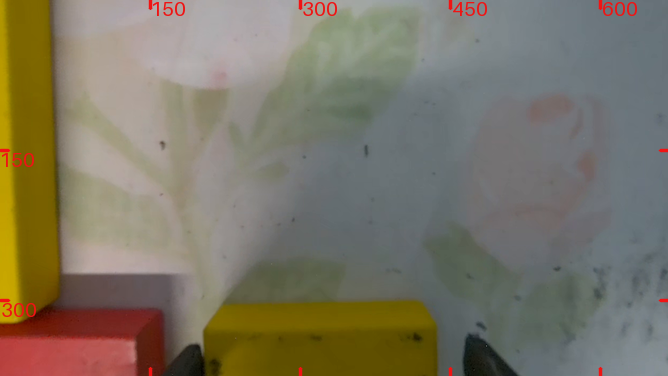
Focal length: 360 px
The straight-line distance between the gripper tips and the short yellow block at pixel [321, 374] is 0.7 cm.
